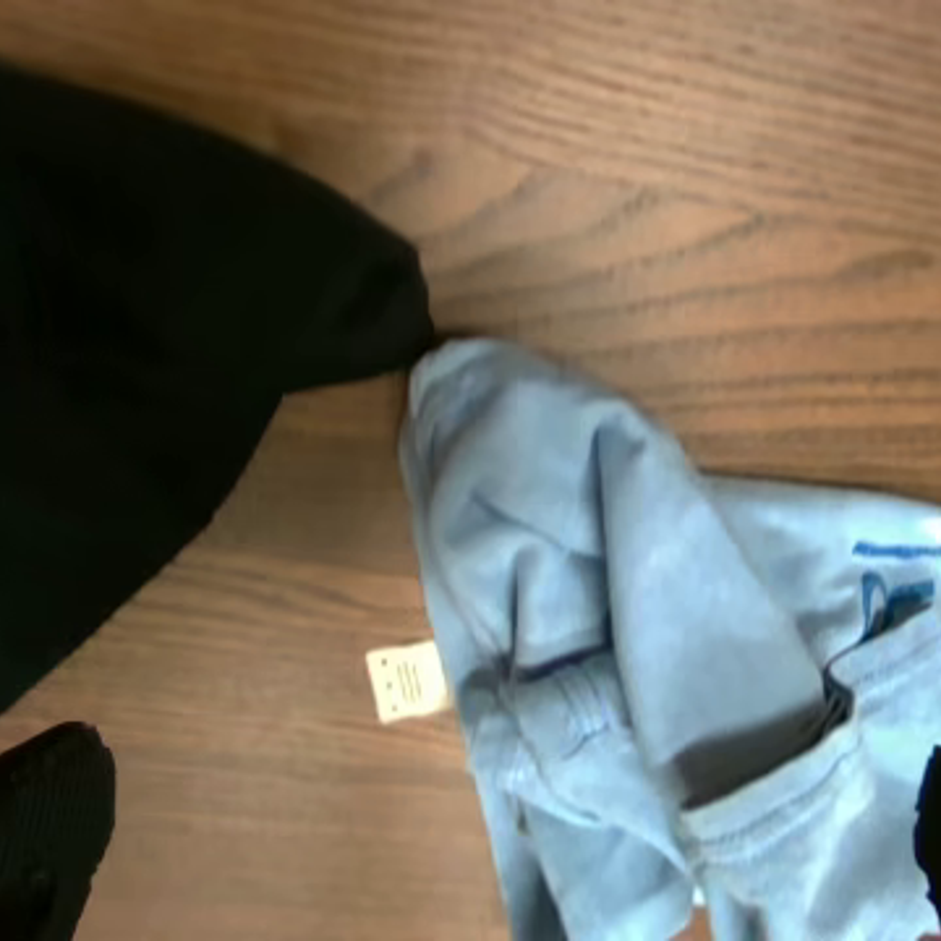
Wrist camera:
lateral move to align with the blue fabric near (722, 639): 5.5cm right
fingertip-to-little white tag distance: 18.3cm
gripper advance to level with the blue fabric: 11.4cm
